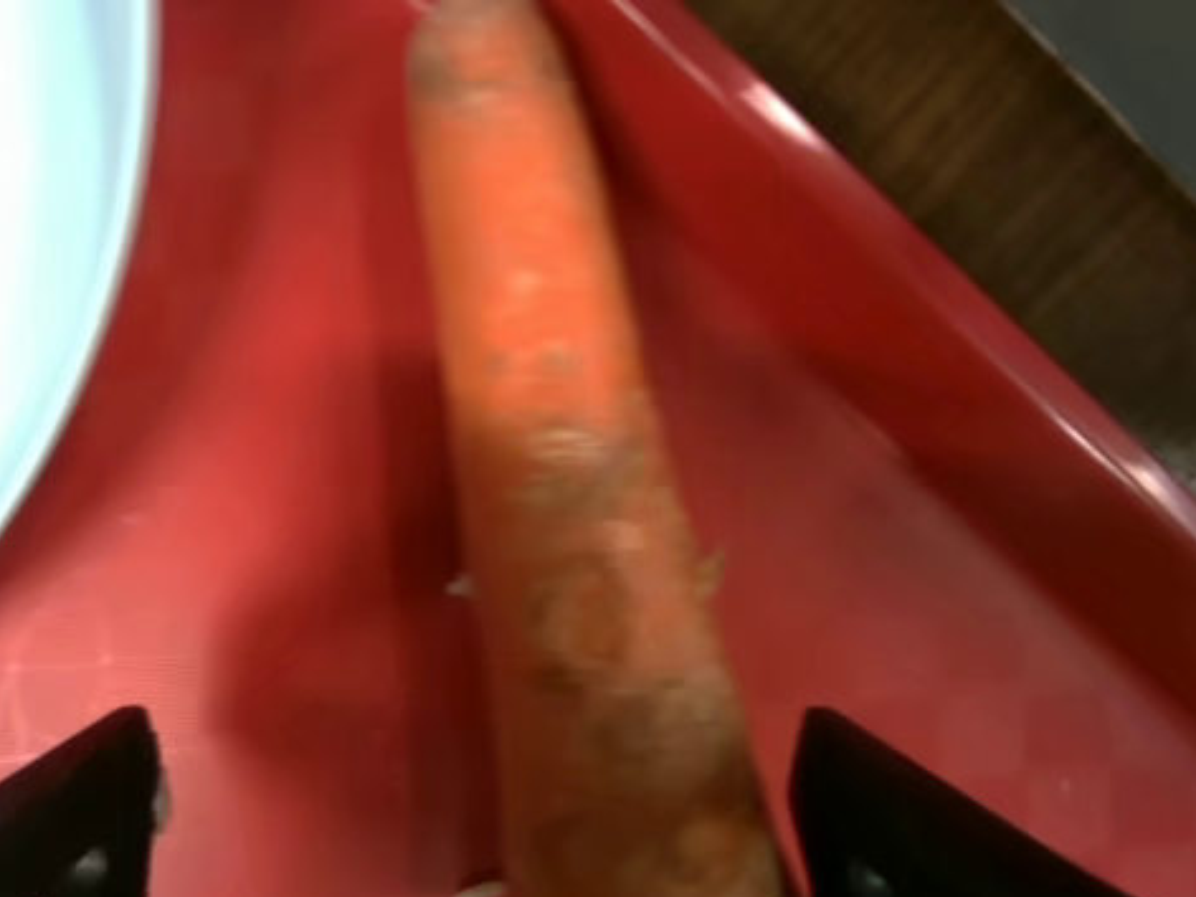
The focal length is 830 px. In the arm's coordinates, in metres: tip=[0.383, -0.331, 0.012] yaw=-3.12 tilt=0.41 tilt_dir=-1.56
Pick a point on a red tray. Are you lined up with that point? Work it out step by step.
Red tray: pixel (992, 591)
Spot straight below the gripper: (474, 749)
Error right in the picture ≈ 0.069 m
Error up in the picture ≈ 0.016 m
Picture right, in the arm's axes = (cos(yaw), sin(yaw)) = (cos(-3.12), sin(-3.12)) = (-1.000, -0.022)
Picture up, in the arm's axes = (-sin(yaw), cos(yaw)) = (0.022, -1.000)
Move = error right × picture right + error up × picture up = 0.069 × (-1.000, -0.022) + 0.016 × (0.022, -1.000) = (-0.069, -0.018) m
New position = tip + move = (0.383, -0.331) + (-0.069, -0.018) = (0.314, -0.349) m
Distance to move = √((-0.069)² + (-0.018)²) = 0.071 m
Lined up (within 0.02 m)? 0.071 ≥ 0.02, so no
